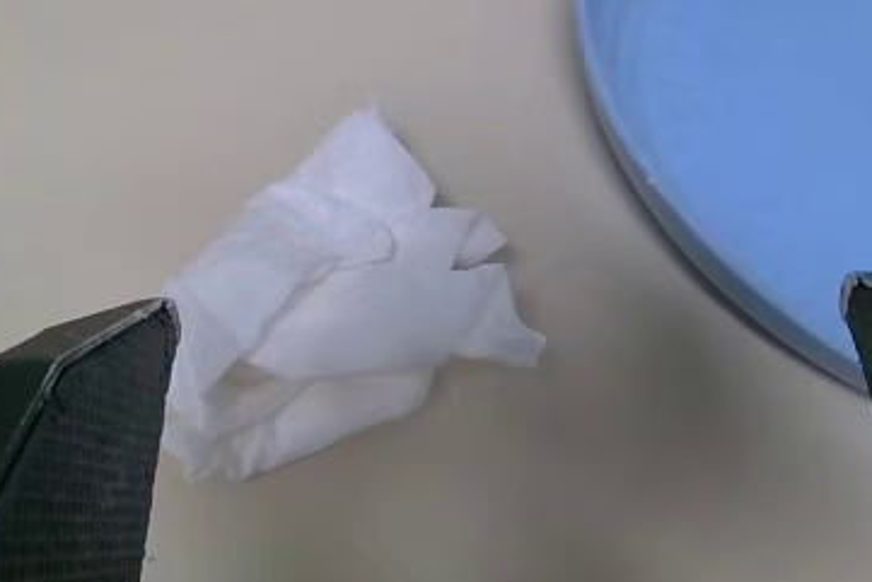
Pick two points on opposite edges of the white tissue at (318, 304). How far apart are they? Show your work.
Physical size ≈ 5.0 cm
Endpoints: (272, 187), (368, 427)
Apparent size = √((368 − 272)² + (427 − 187)²) = 258 px
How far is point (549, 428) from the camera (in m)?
0.175
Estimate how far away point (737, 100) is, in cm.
22.8
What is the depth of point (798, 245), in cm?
20.3
